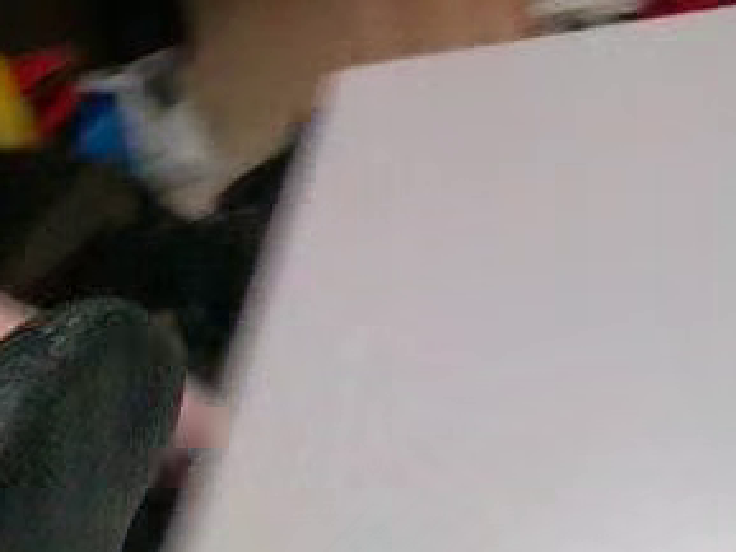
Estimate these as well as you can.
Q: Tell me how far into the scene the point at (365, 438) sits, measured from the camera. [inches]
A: 14.1 in.
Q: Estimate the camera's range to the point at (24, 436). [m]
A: It's 0.072 m away.
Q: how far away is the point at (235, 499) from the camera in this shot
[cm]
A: It's roughly 34.2 cm from the lens.
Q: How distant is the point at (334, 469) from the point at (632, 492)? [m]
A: approx 0.097 m
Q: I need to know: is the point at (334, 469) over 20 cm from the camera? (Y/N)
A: Y.
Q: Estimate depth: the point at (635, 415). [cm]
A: Estimated at 34.2 cm.
